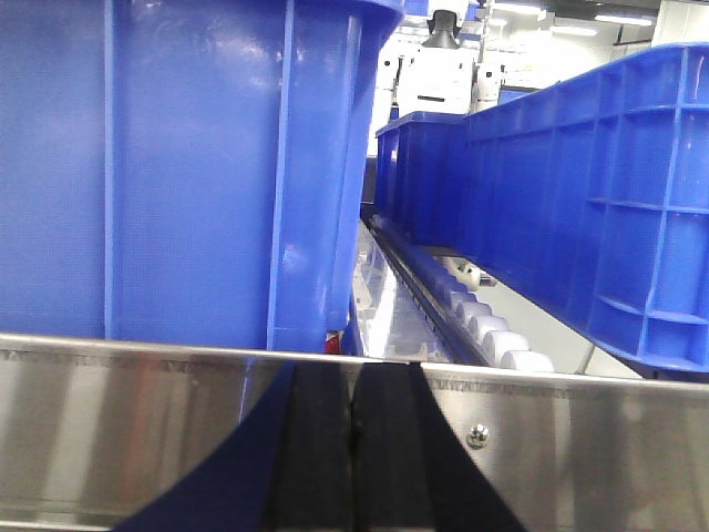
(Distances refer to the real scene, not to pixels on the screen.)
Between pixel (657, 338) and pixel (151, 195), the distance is 10.0 in.
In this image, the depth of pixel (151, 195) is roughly 8.5 in.
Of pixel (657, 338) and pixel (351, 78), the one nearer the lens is pixel (351, 78).
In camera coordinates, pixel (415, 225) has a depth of 26.2 in.
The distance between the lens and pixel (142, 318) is 8.9 in.
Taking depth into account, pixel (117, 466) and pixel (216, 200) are 4.7 in apart.
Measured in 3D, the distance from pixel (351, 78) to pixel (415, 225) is 18.0 in.
